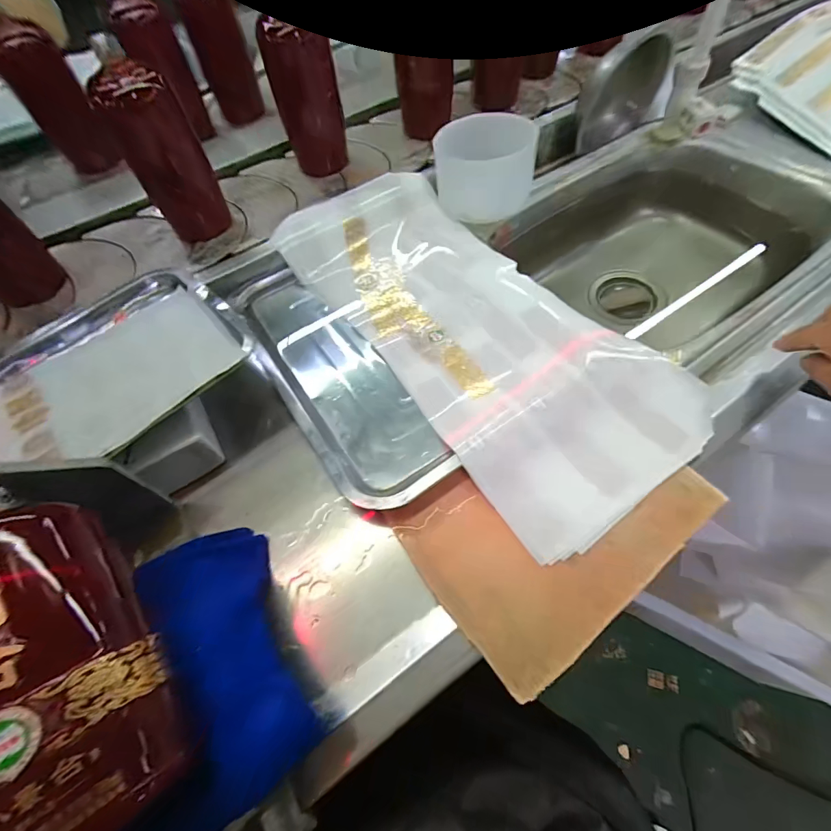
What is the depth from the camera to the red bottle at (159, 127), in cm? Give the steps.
Opposite edges: (95, 36), (216, 238)
Physical size across the view ≈ 27.8 cm
Apparent size = √((216 - 95)² + (238 - 36)²) = 235 px
Focal length ≈ 400 px
Distance from the camera = focal length · physical size / apparent size = 400 · 27.8 / 235 = 47.3 cm
